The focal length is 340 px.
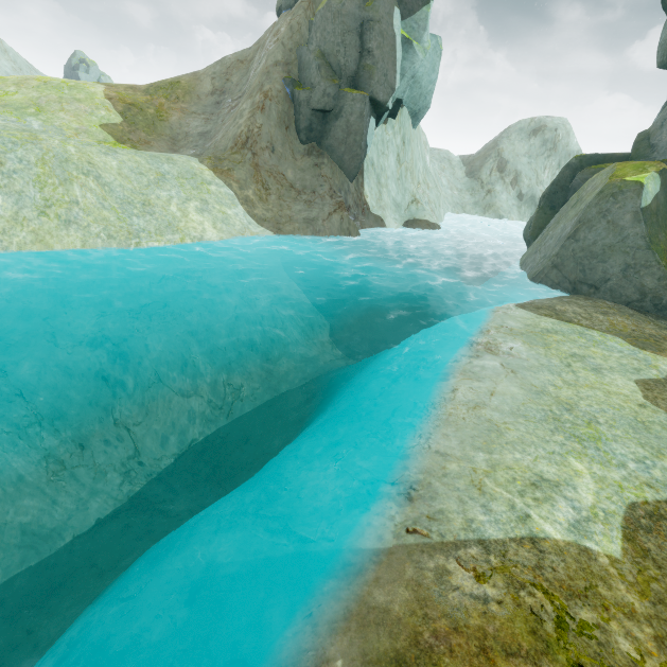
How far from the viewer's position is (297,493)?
19.5 feet

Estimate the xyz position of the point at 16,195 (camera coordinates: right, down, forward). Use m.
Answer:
(-11.98, -5.20, 12.74)

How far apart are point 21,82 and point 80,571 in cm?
2958

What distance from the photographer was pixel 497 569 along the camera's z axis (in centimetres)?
393

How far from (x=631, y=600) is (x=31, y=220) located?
18.7 meters

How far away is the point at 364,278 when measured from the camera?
22.7 metres

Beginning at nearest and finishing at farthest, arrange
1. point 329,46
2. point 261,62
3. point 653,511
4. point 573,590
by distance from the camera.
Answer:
1. point 573,590
2. point 653,511
3. point 329,46
4. point 261,62

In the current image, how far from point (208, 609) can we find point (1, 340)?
1119 cm

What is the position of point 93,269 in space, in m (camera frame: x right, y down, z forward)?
(-9.33, -2.47, 13.15)

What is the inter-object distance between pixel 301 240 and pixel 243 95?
1409 centimetres

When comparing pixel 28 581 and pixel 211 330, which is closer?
pixel 28 581

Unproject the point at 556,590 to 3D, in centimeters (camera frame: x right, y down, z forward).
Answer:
(244, 282, 374)

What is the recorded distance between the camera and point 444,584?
3.80 metres

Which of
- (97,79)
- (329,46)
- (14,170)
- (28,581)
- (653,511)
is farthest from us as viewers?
(97,79)

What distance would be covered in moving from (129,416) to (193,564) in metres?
8.43

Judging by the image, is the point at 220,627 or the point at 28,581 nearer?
the point at 220,627

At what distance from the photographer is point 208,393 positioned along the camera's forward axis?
13.9m

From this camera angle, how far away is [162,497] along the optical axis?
1135 cm

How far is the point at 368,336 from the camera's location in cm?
2121

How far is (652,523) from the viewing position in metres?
4.89

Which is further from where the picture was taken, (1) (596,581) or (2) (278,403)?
(2) (278,403)

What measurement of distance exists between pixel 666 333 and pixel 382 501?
13482 mm

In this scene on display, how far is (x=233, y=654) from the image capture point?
373 centimetres
